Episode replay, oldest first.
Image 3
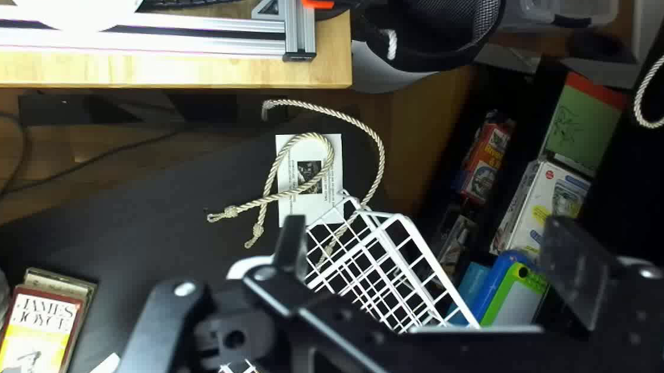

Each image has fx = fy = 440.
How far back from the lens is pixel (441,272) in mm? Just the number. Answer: 504
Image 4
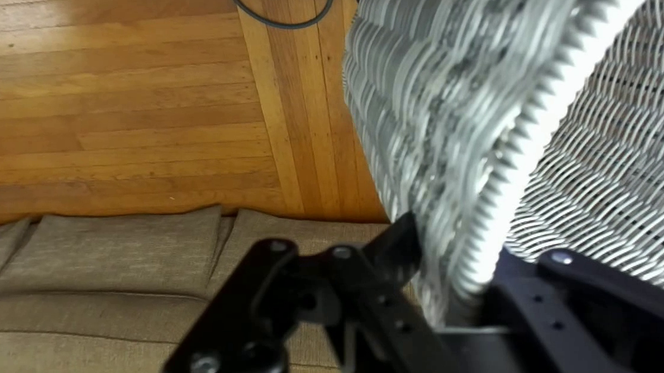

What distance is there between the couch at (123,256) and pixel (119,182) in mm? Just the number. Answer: 215
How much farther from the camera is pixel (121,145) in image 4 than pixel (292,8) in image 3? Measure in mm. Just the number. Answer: 648
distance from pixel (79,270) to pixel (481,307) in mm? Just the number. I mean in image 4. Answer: 1285
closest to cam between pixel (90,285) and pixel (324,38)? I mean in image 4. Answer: pixel (324,38)
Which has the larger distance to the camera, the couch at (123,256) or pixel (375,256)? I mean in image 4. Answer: couch at (123,256)
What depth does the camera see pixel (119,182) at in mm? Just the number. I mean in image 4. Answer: 1253
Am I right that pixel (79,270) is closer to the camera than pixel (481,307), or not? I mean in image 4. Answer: No
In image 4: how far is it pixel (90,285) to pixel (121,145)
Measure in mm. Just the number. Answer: 370
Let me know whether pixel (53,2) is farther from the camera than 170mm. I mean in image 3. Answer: Yes
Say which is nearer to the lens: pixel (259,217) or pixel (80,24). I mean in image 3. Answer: pixel (80,24)
